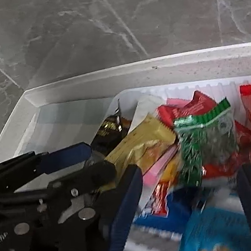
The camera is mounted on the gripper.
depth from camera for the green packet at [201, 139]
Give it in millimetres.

It's about 185 millimetres away.

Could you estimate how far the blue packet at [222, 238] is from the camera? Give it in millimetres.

134 millimetres.

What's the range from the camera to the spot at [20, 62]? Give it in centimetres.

Depth: 46.7 centimetres.

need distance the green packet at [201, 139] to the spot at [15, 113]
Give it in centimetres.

I get 55.3 centimetres.

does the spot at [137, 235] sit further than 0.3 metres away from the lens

No

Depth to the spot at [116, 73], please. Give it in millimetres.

About 330 millimetres from the camera.

